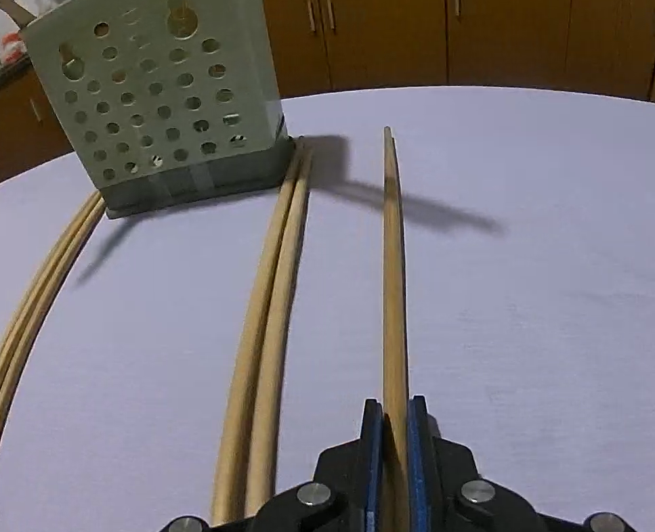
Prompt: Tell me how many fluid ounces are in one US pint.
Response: 16 US fluid ounces

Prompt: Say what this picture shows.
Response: A black gripper holds a wooden chopstick over a pale table, with more chopsticks and a perforated container nearby.

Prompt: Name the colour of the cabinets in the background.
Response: The cabinets in the background are brown.

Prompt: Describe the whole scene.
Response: A black gripper with blue-lined jaws holds a slim wooden stick above a table with a pale lilac surface. To the left are more wooden sticks and a grey-green container full of round holes. Brown cabinets with metal handles stand in the background.

Prompt: Which one is closer up, the lilac table at 632,308 or the spot at pixel 481,107?
Response: The lilac table at 632,308

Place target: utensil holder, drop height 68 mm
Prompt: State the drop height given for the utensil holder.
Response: The drop height given is 68 mm.

